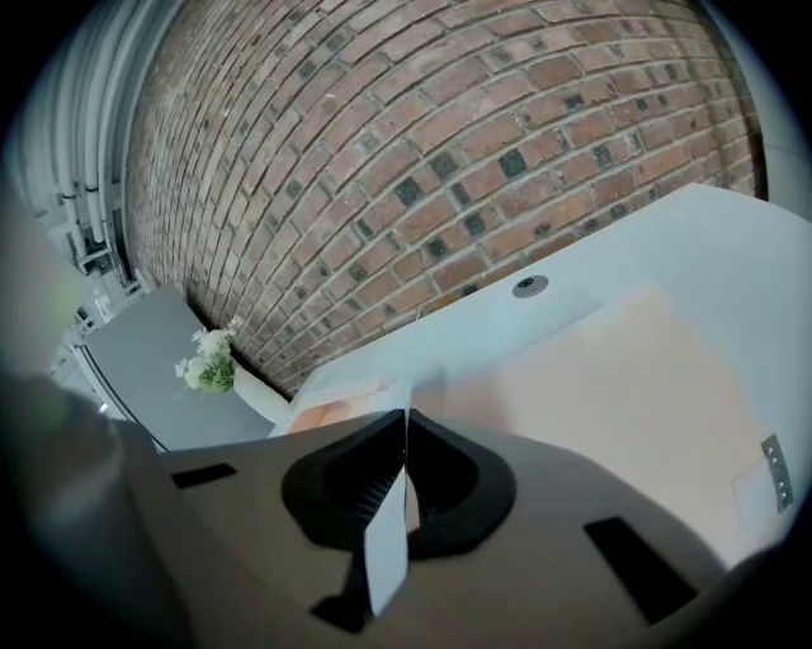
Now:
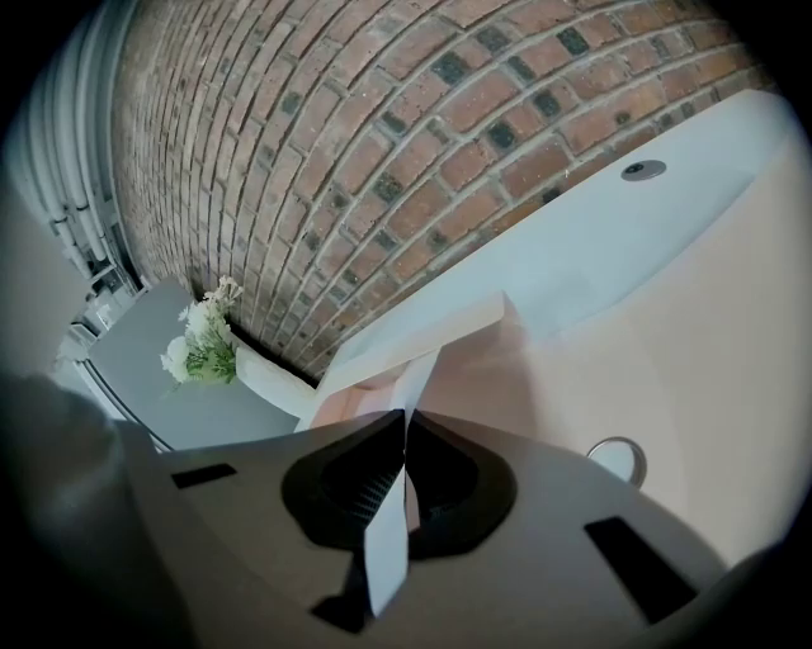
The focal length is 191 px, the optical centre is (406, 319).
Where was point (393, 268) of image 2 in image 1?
[358, 322]
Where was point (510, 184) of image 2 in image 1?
[440, 281]
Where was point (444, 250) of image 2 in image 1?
[393, 317]
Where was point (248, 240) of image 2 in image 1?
[248, 277]
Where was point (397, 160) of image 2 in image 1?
[365, 255]
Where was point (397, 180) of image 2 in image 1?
[364, 268]
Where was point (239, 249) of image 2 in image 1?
[239, 281]
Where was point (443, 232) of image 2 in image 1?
[393, 306]
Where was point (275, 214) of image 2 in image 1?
[275, 267]
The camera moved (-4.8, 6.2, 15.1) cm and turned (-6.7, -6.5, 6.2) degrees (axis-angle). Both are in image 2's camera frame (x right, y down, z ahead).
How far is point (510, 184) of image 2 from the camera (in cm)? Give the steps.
Match in image 1: (440, 281)
Lens distortion: too large to triangulate
Depth ≈ 22.7 cm
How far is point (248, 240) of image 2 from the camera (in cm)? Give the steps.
Match in image 1: (248, 277)
Lens distortion: too large to triangulate
Depth ≈ 39.4 cm
